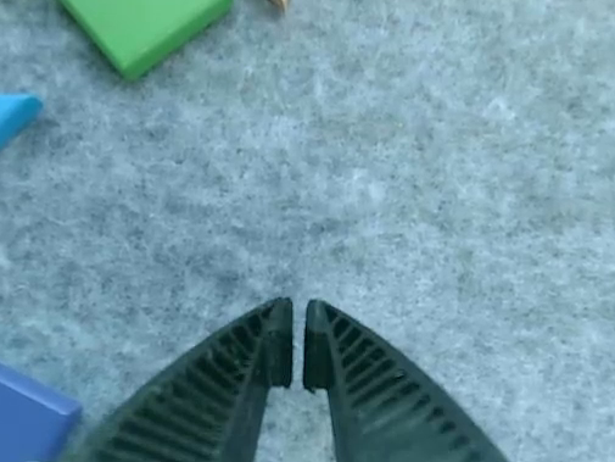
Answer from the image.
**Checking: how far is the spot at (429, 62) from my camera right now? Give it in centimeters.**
15 centimeters, roughly.

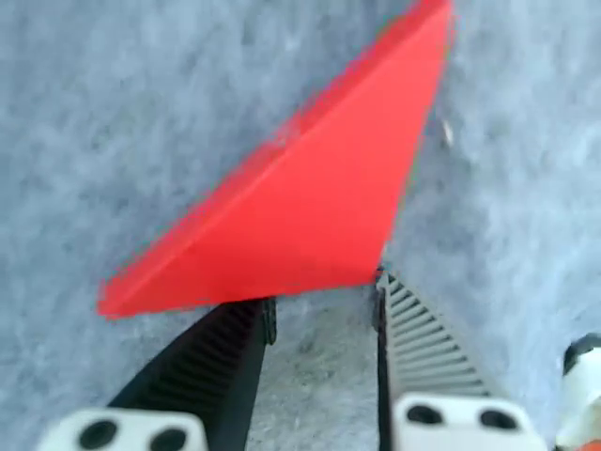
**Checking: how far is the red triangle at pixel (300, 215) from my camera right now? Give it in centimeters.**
11 centimeters, roughly.

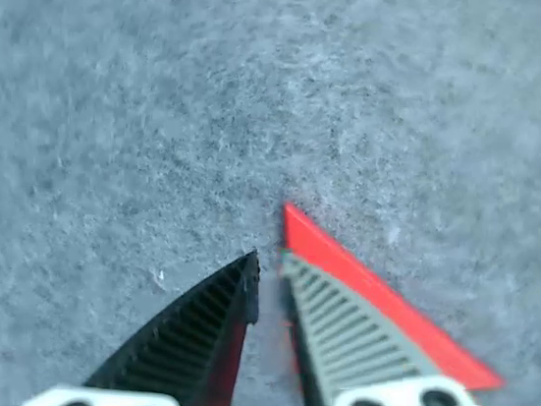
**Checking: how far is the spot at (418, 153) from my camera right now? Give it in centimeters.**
15 centimeters, roughly.

